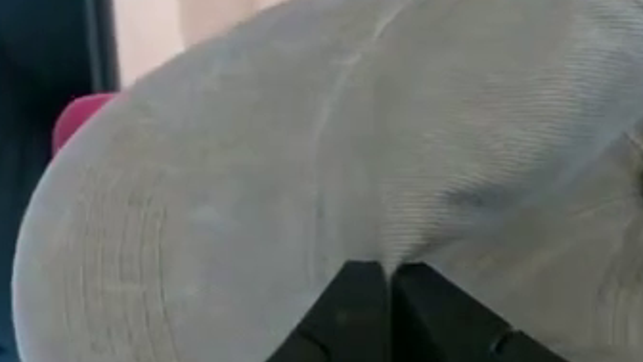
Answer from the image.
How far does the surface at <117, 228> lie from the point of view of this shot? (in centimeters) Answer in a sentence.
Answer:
The depth of the surface at <117, 228> is 15.4 centimeters.
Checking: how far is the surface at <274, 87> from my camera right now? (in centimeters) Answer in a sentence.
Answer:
The surface at <274, 87> lies at roughly 14.9 centimeters from the camera.
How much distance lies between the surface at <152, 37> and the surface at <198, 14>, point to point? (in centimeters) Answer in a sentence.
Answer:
The vector from the surface at <152, 37> to the surface at <198, 14> has a length of 3.3 centimeters.
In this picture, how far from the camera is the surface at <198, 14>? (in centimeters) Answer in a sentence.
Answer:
The depth at the surface at <198, 14> is 34.1 centimeters.
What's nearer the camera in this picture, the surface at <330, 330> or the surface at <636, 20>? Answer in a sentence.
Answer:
From the camera's viewpoint, the closer of the surface at <330, 330> and the surface at <636, 20> is the surface at <330, 330>.
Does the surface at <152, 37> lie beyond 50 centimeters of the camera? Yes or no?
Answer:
no
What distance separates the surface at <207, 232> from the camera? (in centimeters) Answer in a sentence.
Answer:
The distance from the camera to the surface at <207, 232> is 14.8 centimeters.
